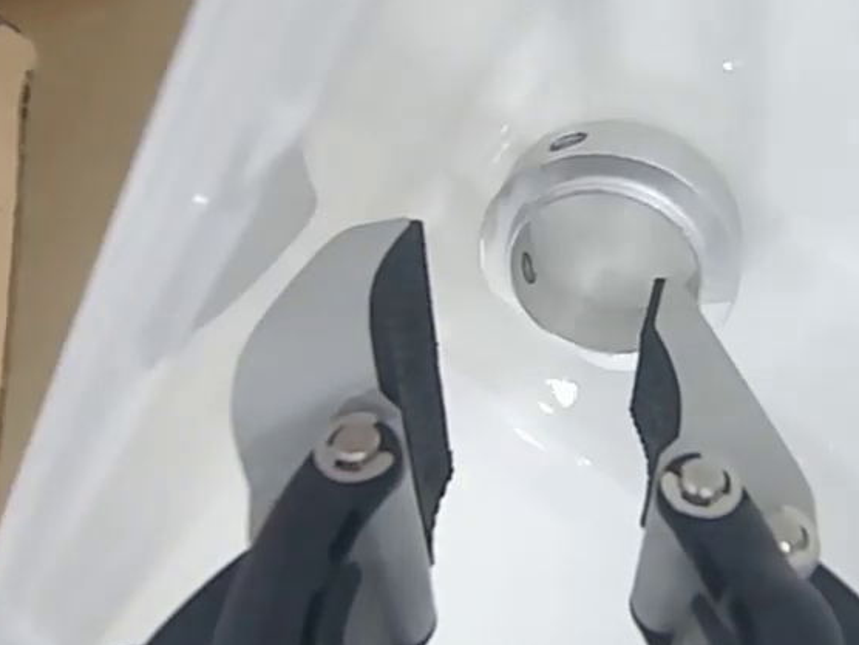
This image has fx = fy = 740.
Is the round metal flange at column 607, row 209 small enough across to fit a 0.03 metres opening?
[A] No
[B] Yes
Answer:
[A]
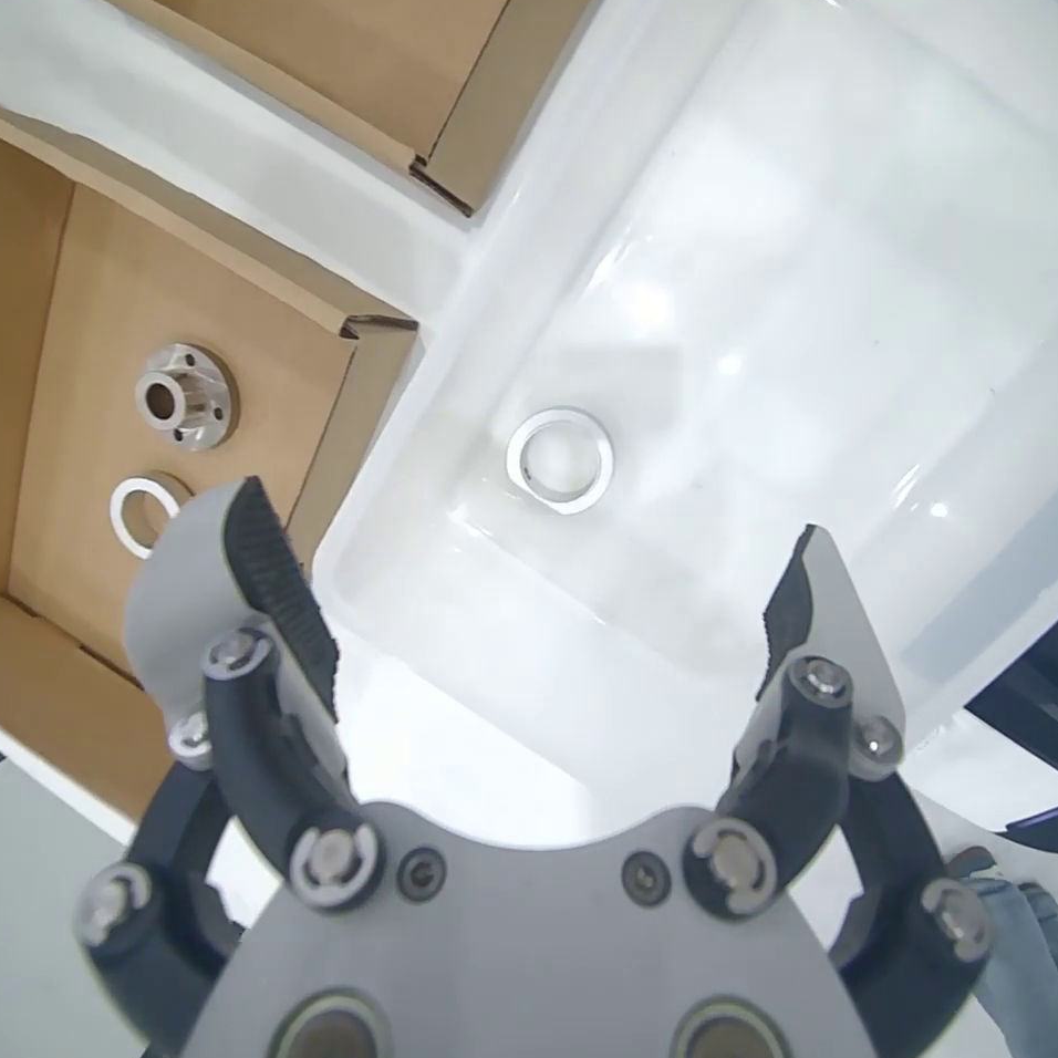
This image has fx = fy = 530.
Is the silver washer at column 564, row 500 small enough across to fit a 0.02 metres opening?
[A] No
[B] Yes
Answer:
[A]
